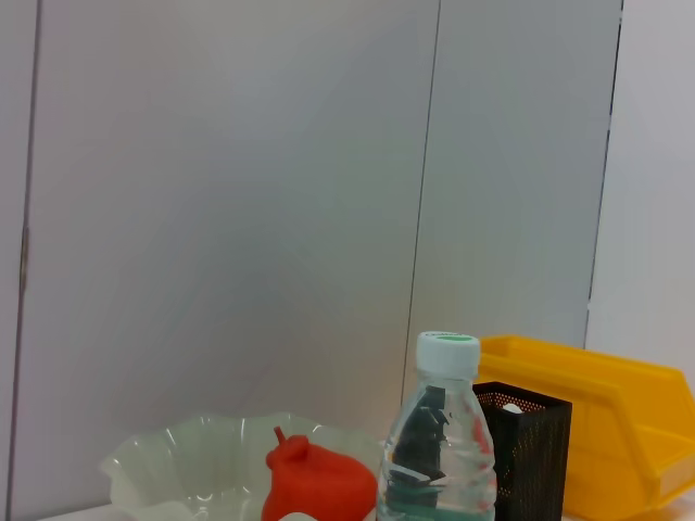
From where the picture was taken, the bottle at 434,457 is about 31.9 cm away.
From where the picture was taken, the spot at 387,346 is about 70.5 cm away.
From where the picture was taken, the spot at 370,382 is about 69.5 cm away.
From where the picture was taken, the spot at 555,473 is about 49.7 cm away.
